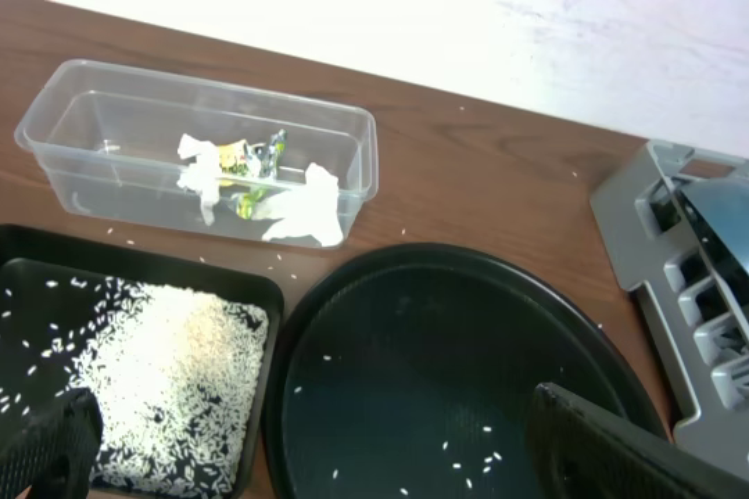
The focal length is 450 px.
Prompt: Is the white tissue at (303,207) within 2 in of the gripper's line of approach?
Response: no

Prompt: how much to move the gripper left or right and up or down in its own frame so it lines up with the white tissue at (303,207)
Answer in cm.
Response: 0.9 cm to the left; 8.0 cm down

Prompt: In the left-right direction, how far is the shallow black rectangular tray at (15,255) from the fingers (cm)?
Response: 27.3 cm to the left

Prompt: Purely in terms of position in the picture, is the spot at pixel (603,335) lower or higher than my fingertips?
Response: higher

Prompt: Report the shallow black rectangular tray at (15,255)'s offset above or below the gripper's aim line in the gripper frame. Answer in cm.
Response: 11.2 cm down

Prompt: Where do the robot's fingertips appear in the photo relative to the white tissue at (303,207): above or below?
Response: below

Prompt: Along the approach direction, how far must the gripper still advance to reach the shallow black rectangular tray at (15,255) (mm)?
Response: 295 mm

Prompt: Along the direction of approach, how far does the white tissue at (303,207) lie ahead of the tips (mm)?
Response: 336 mm

